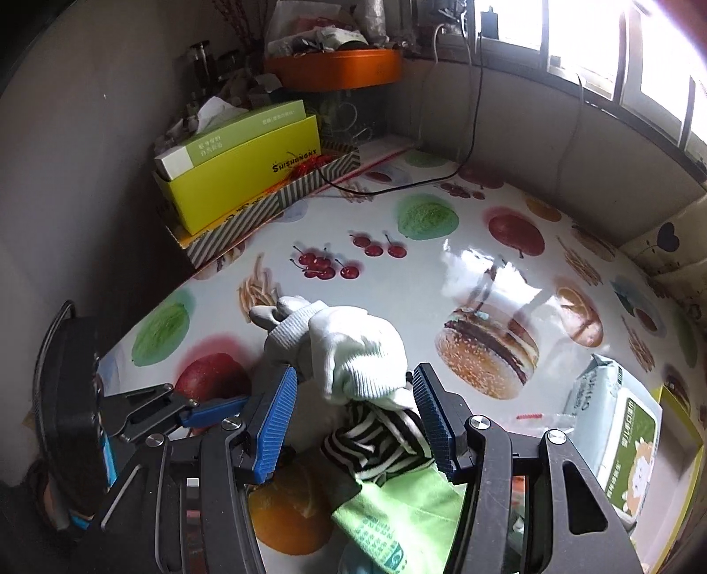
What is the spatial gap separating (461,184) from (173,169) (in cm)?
42.8

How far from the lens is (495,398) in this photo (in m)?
0.185

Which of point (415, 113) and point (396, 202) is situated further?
point (415, 113)

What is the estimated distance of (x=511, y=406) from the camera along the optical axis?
0.585ft

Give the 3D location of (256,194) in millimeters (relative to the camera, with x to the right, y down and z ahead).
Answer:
(-158, -171, 398)

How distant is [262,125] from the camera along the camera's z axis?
13.04 inches

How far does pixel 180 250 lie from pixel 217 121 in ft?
1.018

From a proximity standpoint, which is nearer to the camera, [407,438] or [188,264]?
[407,438]

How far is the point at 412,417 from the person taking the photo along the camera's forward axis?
0.148 metres

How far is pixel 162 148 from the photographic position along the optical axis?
0.568 metres

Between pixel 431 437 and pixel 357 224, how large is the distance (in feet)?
0.919

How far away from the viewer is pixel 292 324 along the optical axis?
18.6 centimetres

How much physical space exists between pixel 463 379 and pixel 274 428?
0.165m

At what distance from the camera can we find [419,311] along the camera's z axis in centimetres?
24.2

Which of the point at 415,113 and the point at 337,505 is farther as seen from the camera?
the point at 415,113

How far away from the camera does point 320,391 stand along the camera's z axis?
0.145m

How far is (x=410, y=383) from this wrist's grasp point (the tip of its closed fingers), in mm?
46

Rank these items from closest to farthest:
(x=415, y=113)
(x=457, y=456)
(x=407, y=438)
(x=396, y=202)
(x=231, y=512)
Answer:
1. (x=231, y=512)
2. (x=457, y=456)
3. (x=407, y=438)
4. (x=396, y=202)
5. (x=415, y=113)

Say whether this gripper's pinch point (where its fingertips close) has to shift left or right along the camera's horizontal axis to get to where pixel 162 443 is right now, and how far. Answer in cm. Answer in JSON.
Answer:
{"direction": "left", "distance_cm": 6.0}

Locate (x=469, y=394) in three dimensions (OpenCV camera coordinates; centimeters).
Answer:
(9.2, 7.4, 19.0)

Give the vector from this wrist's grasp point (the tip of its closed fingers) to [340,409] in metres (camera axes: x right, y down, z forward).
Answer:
(-0.009, 0.030, 0.026)

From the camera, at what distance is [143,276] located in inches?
34.04

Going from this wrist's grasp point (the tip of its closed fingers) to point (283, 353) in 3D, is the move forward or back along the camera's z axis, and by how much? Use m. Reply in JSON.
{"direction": "forward", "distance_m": 0.053}

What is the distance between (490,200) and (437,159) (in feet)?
0.507

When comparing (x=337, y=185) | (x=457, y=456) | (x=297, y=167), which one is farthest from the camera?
(x=297, y=167)

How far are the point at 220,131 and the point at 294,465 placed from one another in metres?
0.404

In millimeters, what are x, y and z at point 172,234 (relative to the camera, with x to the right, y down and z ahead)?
(-268, -98, 329)
